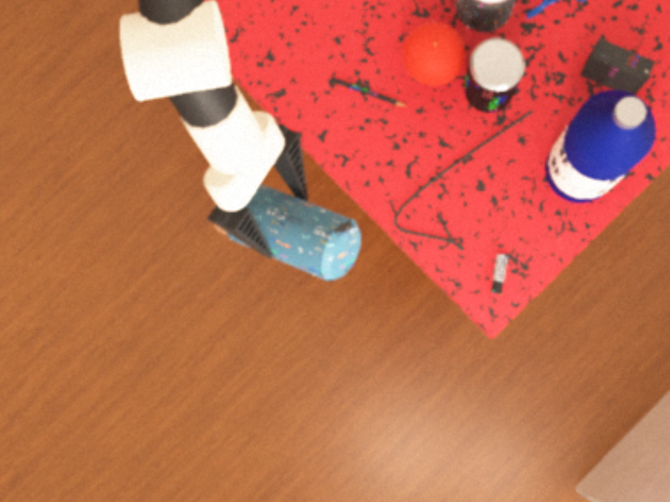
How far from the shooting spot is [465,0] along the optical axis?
1367 mm

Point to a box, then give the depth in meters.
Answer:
[617,68], 1.352 meters

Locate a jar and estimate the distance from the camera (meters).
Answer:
[304, 234], 1.036 meters

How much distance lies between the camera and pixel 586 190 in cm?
132.5

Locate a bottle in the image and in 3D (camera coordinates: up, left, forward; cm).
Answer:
(600, 145), at (11.2, -28.1, 116.9)

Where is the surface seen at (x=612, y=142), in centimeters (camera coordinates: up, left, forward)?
(11.4, -29.1, 115.6)

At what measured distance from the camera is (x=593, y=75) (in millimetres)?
1414

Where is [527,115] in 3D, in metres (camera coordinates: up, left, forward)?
(0.176, -0.251, 1.432)

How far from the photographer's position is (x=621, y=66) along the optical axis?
1352mm

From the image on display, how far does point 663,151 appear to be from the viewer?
142.2cm

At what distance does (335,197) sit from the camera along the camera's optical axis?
237.2cm

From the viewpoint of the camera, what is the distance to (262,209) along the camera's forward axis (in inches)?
41.77

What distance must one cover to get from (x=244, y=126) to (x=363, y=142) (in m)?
0.542

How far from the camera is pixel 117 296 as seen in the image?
2370 mm
